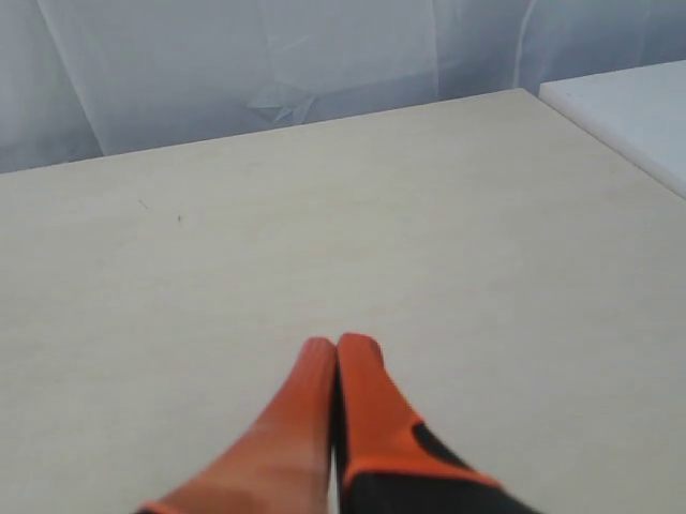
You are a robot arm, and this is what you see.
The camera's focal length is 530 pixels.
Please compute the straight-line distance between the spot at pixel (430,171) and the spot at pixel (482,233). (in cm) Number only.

11.5

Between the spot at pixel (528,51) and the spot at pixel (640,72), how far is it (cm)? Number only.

13.5

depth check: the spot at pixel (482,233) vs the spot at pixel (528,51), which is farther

spot at pixel (528,51)

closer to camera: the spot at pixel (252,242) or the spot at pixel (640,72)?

spot at pixel (252,242)

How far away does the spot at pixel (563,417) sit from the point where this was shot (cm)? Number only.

30.0

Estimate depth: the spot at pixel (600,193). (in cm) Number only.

47.4

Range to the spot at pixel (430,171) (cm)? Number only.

53.5

